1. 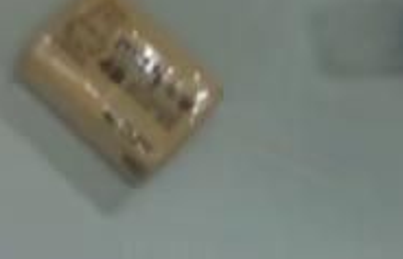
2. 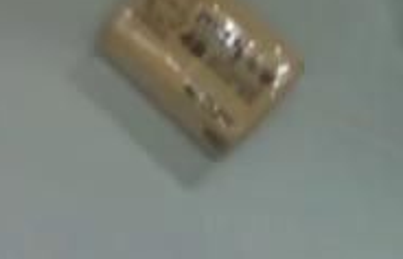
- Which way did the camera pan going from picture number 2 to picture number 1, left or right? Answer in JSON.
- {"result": "right"}
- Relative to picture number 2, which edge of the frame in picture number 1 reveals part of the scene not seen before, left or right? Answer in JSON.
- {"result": "right"}
